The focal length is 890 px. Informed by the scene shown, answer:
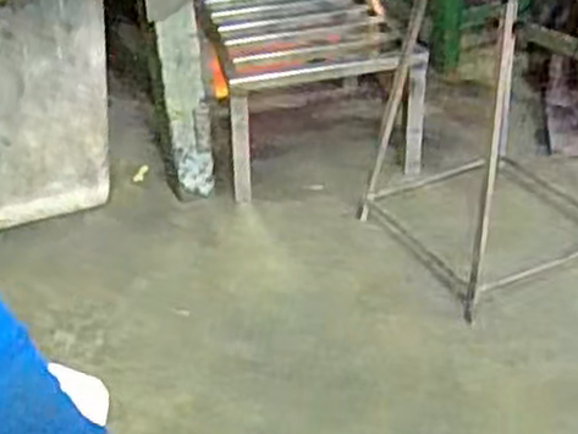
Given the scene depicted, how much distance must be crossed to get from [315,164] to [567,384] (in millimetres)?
583

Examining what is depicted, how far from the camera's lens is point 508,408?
1.071 meters

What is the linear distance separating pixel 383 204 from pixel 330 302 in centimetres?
22.4

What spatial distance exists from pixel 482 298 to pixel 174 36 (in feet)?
1.766

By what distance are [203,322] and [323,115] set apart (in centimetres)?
57.2

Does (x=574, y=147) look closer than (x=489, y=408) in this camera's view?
No

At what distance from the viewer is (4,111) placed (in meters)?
1.204

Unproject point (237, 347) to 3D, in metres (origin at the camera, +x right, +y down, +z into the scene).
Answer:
(-0.068, 0.165, 1.163)

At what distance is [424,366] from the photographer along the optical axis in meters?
1.116

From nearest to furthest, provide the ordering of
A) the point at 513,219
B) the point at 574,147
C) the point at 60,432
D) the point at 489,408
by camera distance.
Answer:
1. the point at 60,432
2. the point at 489,408
3. the point at 513,219
4. the point at 574,147

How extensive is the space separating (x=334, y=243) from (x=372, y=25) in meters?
0.382

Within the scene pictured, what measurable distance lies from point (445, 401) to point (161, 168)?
67.1 cm

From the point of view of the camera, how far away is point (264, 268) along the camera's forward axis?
4.159ft

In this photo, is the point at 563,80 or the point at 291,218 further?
the point at 563,80

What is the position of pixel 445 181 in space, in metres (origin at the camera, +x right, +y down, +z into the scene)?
(0.239, -0.058, 1.421)

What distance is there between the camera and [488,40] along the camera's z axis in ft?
5.584

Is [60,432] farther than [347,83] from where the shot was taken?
No

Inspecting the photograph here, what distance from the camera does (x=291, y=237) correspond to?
1.326 metres

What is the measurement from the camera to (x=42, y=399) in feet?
1.137

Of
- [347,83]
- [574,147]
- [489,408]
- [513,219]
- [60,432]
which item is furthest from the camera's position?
[347,83]

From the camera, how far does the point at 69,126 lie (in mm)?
1278

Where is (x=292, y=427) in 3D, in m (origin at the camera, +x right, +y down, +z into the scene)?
(0.001, 0.238, 1.060)

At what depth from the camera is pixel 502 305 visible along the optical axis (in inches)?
46.94
